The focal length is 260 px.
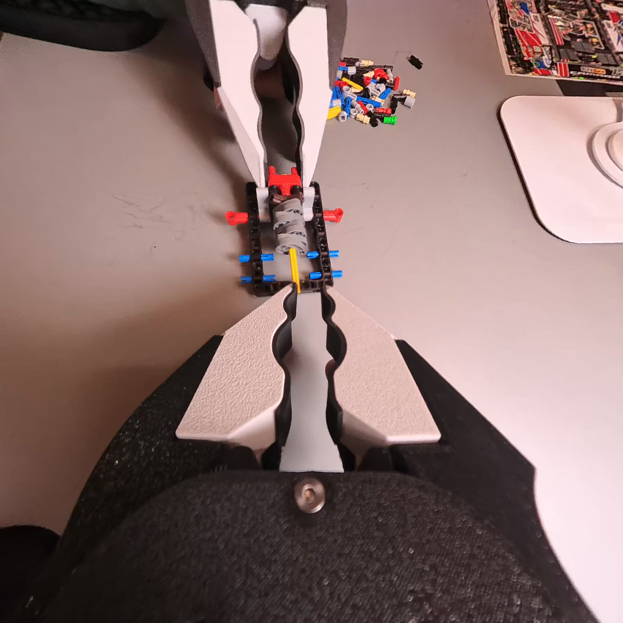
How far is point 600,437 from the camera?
0.170 metres

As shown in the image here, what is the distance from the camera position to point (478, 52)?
0.938 ft

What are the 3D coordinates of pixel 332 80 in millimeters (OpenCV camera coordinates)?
(14, -150, 170)

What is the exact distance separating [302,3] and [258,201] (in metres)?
0.118

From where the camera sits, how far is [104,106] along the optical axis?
0.235 m

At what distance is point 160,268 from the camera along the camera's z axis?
7.50 inches

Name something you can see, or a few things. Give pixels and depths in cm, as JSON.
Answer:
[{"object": "protruding yellow axle", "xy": [294, 266], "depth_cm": 17.0}, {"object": "printed booklet", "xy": [556, 37], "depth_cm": 30.2}]

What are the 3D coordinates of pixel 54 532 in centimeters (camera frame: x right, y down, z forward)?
(-13.8, 11.9, 14.0)

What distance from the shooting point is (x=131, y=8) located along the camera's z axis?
25.2cm

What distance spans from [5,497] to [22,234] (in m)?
0.173

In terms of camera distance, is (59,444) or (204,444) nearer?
(204,444)

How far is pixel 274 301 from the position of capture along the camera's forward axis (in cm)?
11.5

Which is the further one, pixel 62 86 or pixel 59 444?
pixel 62 86

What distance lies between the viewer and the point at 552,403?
17.5 centimetres

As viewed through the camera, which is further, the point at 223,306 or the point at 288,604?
the point at 223,306

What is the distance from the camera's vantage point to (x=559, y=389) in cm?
17.8

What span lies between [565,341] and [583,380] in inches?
1.09

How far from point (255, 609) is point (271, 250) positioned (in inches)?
7.36
